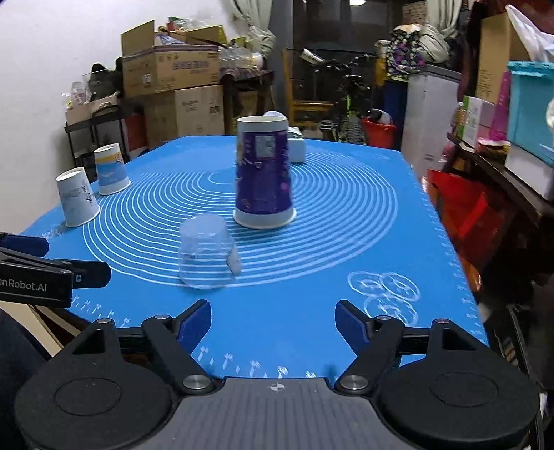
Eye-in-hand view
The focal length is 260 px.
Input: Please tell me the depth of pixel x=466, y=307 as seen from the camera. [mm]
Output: Somewhere near 195 millimeters.
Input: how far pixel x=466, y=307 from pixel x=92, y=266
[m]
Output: Estimated: 0.308 meters.
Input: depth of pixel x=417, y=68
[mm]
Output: 1332 millimeters.
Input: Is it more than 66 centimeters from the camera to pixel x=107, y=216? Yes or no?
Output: No
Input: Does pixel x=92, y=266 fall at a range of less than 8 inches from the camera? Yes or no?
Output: Yes
